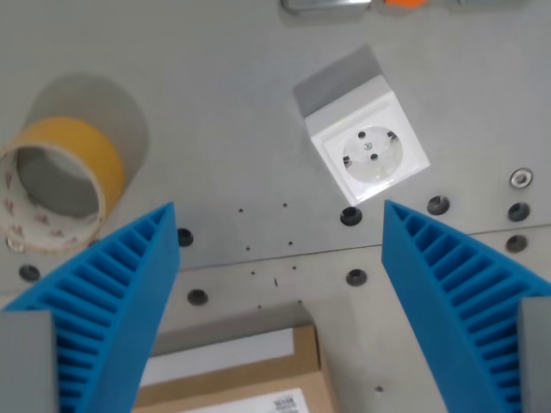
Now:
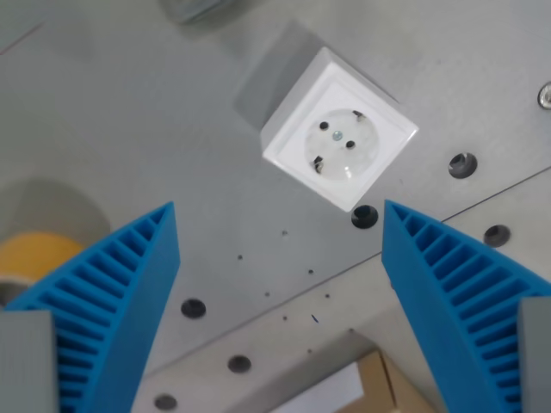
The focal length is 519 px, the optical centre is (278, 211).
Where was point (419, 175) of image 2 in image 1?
[405, 201]
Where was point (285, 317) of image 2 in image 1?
[253, 273]
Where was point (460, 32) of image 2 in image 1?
[480, 107]
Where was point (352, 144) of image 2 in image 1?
[375, 156]
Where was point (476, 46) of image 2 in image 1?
[486, 122]
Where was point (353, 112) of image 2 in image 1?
[388, 133]
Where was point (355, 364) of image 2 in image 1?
[291, 330]
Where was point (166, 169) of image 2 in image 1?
[217, 117]
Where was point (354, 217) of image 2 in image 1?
[342, 214]
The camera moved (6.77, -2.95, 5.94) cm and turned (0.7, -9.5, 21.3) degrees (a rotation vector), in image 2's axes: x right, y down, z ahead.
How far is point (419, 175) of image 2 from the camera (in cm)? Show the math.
Same point in image 1: (405, 201)
Lens distortion: small
With the camera's turn undone = (405, 201) rotated by (-0.7, 9.5, -21.3) degrees = (487, 142)
Parallax in x = 487 − 419 = 68 px
Pixels from centre = 487 − 278 = 209 px
Depth = (focal length × move right − pixels from centre × move ahead) / parallax = (519 × 6.77 − 209 × 5.94) / 68 = (3513.63 − 1241.46) / 68 = 2272.17 / 68 = 33.4 cm
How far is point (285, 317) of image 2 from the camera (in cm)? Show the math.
Same point in image 1: (253, 273)
Lens distortion: small
With the camera's turn undone = (253, 273) rotated by (-0.7, 9.5, -21.3) degrees = (363, 269)
Parallax in x = 363 − 285 = 78 px
Pixels from centre = 363 − 278 = 85 px
Depth = (focal length × move right − pixels from centre × move ahead) / parallax = (519 × 6.77 − 85 × 5.94) / 78 = (3513.63 − 504.9) / 78 = 3008.73 / 78 = 38.6 cm
